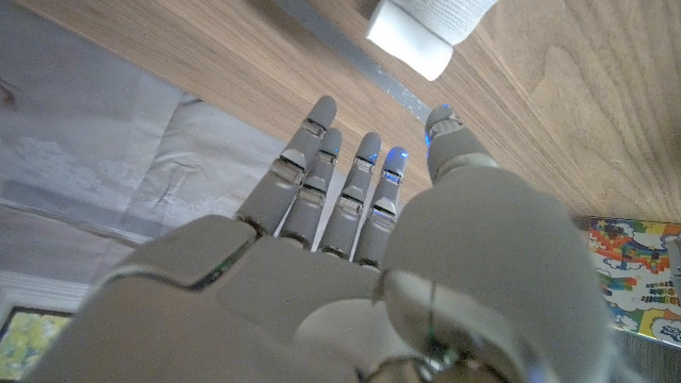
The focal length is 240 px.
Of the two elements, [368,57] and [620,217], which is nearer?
[368,57]

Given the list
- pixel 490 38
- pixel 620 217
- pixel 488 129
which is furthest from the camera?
pixel 620 217

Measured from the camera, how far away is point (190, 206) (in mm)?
338

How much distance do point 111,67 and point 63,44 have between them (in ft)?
0.136

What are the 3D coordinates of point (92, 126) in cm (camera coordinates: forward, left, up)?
(28.5, 30.4, 8.2)

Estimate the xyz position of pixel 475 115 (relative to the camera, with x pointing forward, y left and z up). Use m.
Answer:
(0.207, -0.114, 0.069)

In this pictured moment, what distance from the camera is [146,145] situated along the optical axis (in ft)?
1.031

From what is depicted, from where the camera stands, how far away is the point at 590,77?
0.145 metres

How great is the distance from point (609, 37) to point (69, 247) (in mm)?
497

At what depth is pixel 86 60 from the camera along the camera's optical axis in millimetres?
284

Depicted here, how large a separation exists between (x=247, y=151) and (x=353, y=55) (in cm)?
26.0

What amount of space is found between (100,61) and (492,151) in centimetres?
47.1

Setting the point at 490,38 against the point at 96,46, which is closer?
the point at 490,38

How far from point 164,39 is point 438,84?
0.878ft

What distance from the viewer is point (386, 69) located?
18.8cm

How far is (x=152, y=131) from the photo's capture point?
31.9 cm

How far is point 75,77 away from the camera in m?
0.278

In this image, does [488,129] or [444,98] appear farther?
[488,129]

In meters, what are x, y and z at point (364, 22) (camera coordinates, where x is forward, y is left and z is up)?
(0.156, -0.013, 0.108)

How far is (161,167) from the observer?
0.322m

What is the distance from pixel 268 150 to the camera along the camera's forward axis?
1.319 feet

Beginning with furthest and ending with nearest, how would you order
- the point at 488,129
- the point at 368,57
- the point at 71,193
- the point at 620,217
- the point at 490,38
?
the point at 620,217
the point at 71,193
the point at 488,129
the point at 368,57
the point at 490,38

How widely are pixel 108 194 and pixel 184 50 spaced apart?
192 millimetres
